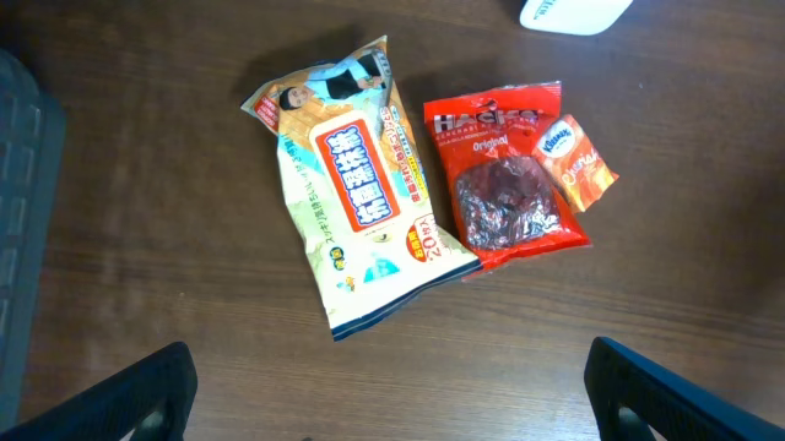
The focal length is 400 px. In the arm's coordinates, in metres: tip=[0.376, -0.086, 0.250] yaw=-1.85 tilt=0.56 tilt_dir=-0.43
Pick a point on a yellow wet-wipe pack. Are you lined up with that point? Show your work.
Yellow wet-wipe pack: pixel (383, 252)
Where the gripper would land: (364, 288)
Offset right in the picture ~ 0.015 m
Offset up in the picture ~ 0.029 m
Picture right, in the arm's axes = (cos(yaw), sin(yaw)) = (cos(-1.85), sin(-1.85)) = (-0.276, -0.961)
Picture up, in the arm's axes = (-sin(yaw), cos(yaw)) = (0.961, -0.276)
Move = offset right * picture right + offset up * picture up = 0.015 * (-0.276, -0.961) + 0.029 * (0.961, -0.276) = (0.024, -0.022) m
Goal = tip + move = (0.376, -0.086) + (0.024, -0.022) = (0.400, -0.108) m
Distance to move = sqrt(0.024**2 + (-0.022)**2) = 0.033 m
Lined up (within 0.02 m)? 0.033 >= 0.02, so no
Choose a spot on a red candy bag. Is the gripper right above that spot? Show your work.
Red candy bag: pixel (516, 222)
Where the gripper would land: (364, 288)
Offset right in the picture ~ 0.123 m
Offset up in the picture ~ 0.056 m
Picture right, in the arm's axes = (cos(yaw), sin(yaw)) = (cos(-1.85), sin(-1.85)) = (-0.276, -0.961)
Picture up, in the arm's axes = (-sin(yaw), cos(yaw)) = (0.961, -0.276)
Move = offset right * picture right + offset up * picture up = 0.123 * (-0.276, -0.961) + 0.056 * (0.961, -0.276) = (0.020, -0.134) m
Goal = tip + move = (0.376, -0.086) + (0.020, -0.134) = (0.396, -0.220) m
Distance to move = sqrt(0.020**2 + (-0.134)**2) = 0.135 m
Lined up (within 0.02 m)? 0.135 >= 0.02, so no
